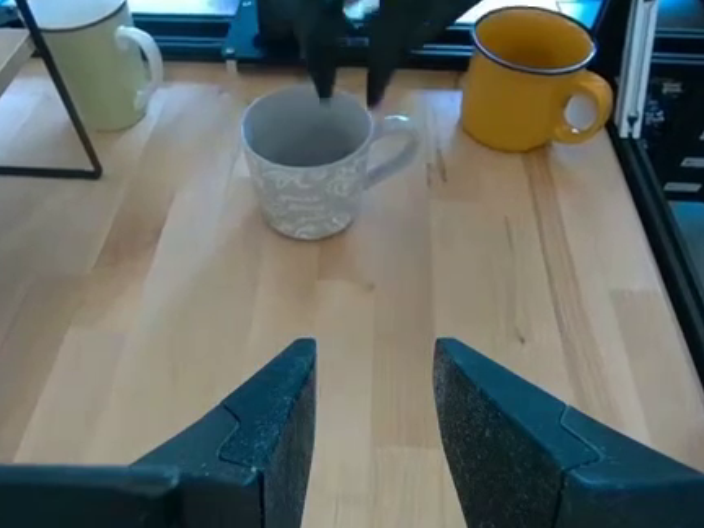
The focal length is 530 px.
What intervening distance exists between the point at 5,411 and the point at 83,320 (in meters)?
0.084

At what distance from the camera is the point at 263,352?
0.396 meters

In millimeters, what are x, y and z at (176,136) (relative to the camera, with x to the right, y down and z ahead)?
(-184, -134, 543)

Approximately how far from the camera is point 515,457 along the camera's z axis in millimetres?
71

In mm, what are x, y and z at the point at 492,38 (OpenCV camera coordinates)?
(137, -221, 522)

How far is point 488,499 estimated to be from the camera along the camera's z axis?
3.13 inches

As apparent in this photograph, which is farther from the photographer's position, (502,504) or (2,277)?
(2,277)

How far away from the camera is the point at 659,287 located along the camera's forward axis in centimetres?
44.6

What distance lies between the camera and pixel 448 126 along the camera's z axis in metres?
0.563

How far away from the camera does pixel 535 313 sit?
42.5 centimetres

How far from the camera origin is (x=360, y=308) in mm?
422

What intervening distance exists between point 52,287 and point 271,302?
184 mm

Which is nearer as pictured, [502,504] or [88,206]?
[502,504]

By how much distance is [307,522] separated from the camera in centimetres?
32.7

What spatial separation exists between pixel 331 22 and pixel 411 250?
0.646ft

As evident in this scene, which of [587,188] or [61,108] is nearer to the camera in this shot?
[587,188]

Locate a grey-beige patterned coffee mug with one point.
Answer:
[310, 167]

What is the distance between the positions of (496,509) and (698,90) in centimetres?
70.7
